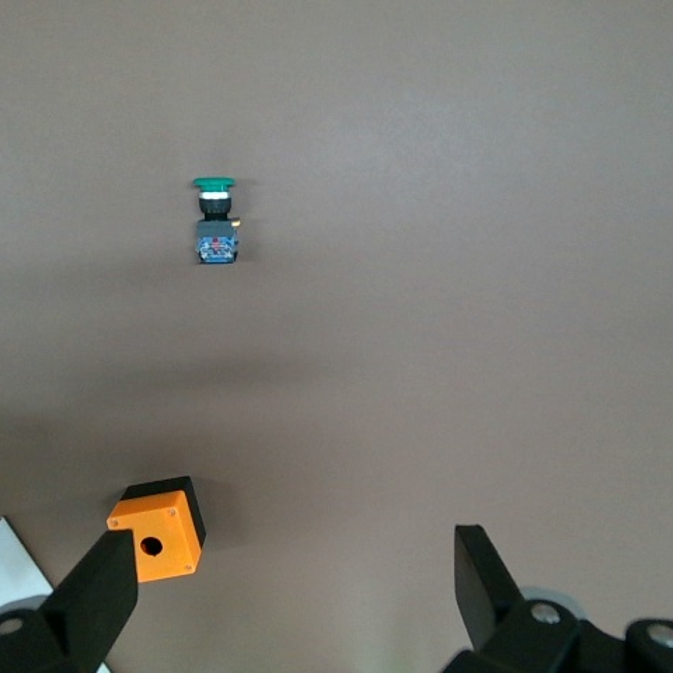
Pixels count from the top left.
How much should the claw move across and up or down to aim at the green-capped button @ 215,225?
A) right 9cm; down 12cm
B) left 9cm; up 12cm
C) left 9cm; down 12cm
D) right 9cm; up 12cm
Answer:
B
The distance from the gripper fingertips to the orange box @ 159,530 is what?
A) 43cm
B) 88cm
Answer:
A
Looking at this photo, what's the depth of the green-capped button @ 215,225?
A) 27cm
B) 95cm
C) 50cm
D) 14cm
Answer:
C
